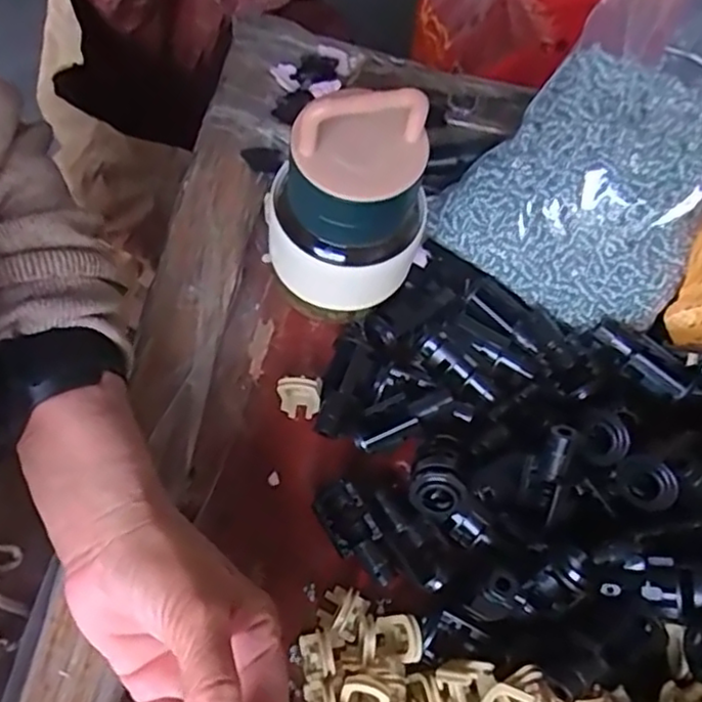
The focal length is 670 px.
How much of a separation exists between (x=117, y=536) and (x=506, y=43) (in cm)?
63.9

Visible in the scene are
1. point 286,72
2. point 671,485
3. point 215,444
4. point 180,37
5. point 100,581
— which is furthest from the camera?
point 180,37

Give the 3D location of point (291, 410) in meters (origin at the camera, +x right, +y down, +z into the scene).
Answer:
(-0.033, 0.033, 0.358)

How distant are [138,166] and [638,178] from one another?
1.579 feet

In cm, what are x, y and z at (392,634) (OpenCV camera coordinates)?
(2.0, 13.6, 31.2)

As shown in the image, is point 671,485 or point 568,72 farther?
point 568,72

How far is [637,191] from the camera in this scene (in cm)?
32.0

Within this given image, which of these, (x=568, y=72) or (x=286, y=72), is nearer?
(x=568, y=72)

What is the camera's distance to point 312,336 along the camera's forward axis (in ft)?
1.254

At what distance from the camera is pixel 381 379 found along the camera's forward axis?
1.164 ft

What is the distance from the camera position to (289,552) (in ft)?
1.074

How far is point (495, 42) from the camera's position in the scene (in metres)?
0.707

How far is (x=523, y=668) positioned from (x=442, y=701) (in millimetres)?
38

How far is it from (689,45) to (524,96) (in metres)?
0.106

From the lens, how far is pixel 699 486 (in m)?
0.303

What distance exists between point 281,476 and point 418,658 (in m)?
0.110

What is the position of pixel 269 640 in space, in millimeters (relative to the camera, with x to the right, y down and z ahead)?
(-32, 114, 253)

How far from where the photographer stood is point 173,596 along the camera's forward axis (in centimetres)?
22.8

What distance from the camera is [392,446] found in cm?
33.9

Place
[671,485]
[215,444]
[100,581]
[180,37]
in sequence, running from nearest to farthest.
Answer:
[100,581] < [671,485] < [215,444] < [180,37]

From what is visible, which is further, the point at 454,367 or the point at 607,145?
the point at 454,367

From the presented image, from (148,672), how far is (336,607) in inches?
3.86

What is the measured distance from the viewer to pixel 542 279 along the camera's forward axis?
1.170ft
